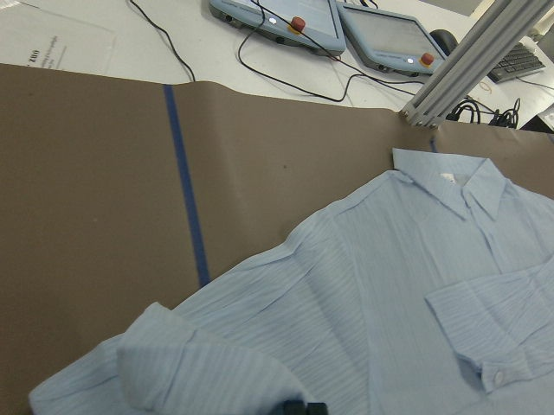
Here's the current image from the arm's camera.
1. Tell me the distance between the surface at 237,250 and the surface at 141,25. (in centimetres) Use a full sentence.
Taking depth into account, the surface at 237,250 and the surface at 141,25 are 49.6 centimetres apart.
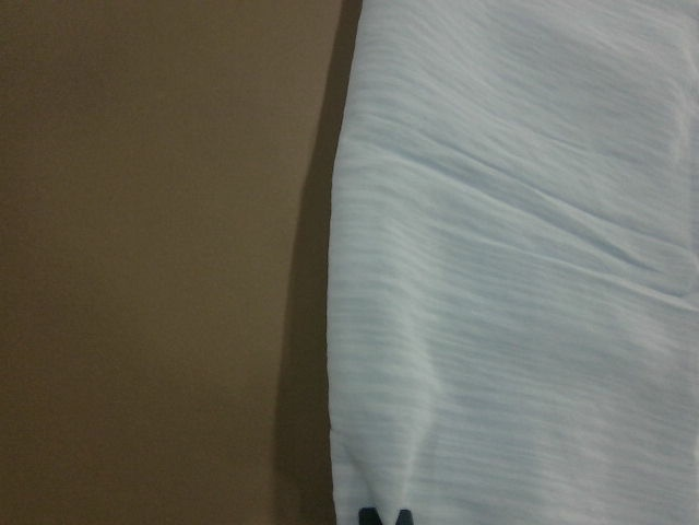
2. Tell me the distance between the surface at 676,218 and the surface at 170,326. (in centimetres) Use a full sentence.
Taking depth into account, the surface at 676,218 and the surface at 170,326 are 21.5 centimetres apart.
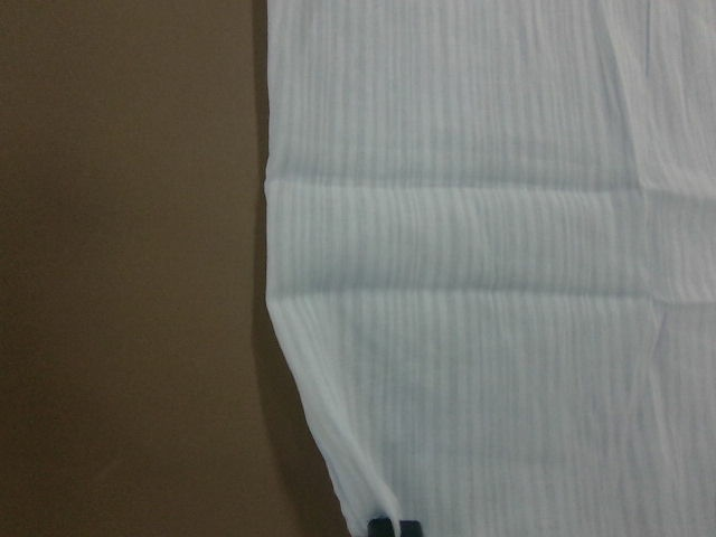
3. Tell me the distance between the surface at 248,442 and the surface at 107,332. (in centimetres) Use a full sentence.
Taking depth into account, the surface at 248,442 and the surface at 107,332 are 5.8 centimetres apart.
